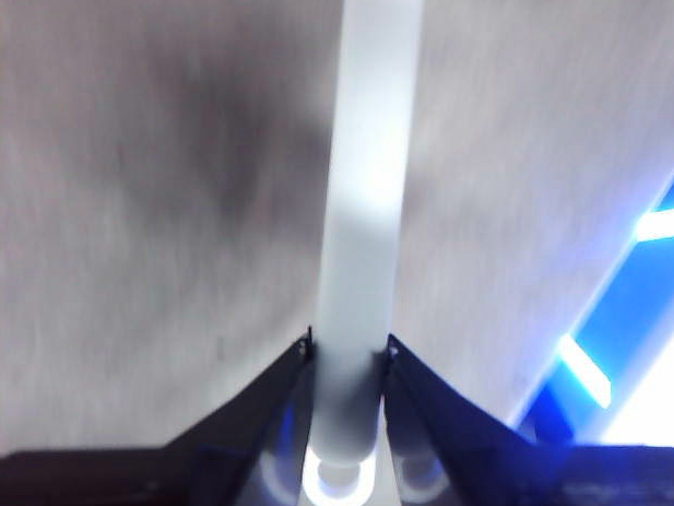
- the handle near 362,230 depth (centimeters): 11.1
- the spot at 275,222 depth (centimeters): 26.5
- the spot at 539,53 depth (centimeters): 24.2
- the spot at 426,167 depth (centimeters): 25.3
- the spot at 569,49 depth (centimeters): 24.0
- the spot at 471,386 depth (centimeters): 25.4
